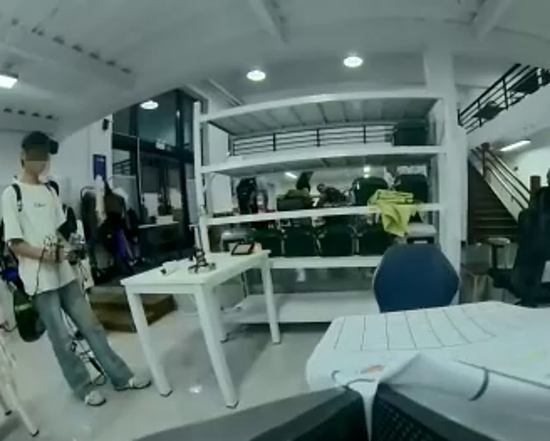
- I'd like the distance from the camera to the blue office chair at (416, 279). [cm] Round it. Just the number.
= 101
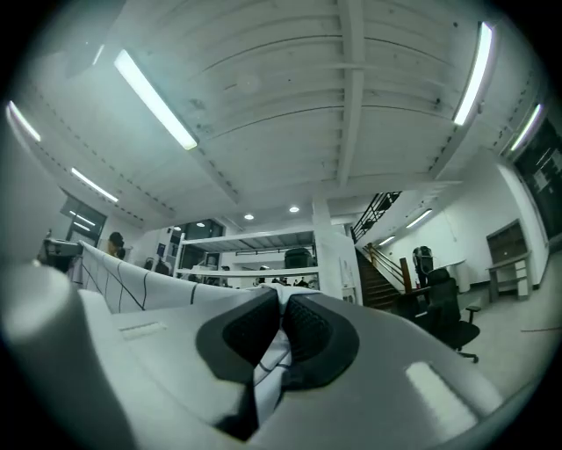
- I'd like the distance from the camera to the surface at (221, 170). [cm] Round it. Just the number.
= 179
